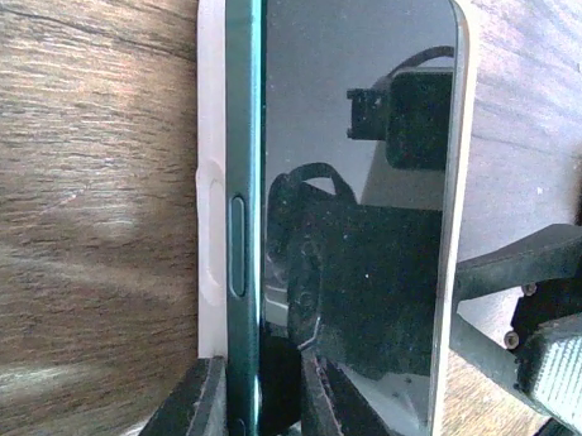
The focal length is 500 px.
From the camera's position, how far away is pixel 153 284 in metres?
0.091

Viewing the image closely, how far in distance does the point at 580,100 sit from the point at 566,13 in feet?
0.201

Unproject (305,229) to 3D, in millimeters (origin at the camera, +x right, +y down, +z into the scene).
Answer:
(3, 2, 92)

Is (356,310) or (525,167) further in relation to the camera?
(525,167)

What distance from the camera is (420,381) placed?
130 millimetres

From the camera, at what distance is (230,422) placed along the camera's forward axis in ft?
0.299

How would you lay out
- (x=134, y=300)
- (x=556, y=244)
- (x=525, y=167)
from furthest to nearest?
1. (x=525, y=167)
2. (x=556, y=244)
3. (x=134, y=300)

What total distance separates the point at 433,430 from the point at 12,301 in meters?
0.116

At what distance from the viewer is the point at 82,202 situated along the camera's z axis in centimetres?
7.8

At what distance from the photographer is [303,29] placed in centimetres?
8.3

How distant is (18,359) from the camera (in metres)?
0.074

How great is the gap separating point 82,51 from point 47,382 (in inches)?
2.09

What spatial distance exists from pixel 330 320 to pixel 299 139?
38mm

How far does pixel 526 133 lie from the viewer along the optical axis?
229 mm

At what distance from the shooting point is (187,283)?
9.7 cm

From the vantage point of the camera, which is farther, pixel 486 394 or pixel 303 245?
pixel 486 394

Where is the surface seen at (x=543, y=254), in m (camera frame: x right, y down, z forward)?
(0.082, 0.012, 0.166)

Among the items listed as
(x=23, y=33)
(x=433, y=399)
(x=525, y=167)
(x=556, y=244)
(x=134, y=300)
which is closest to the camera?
(x=23, y=33)

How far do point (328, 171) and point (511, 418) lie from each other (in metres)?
0.253

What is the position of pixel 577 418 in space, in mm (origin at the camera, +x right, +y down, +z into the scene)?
(63, 44, 113)

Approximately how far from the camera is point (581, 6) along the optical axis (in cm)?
26.2

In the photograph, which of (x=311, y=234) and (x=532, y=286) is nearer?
(x=311, y=234)

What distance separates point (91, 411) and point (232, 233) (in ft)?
0.131
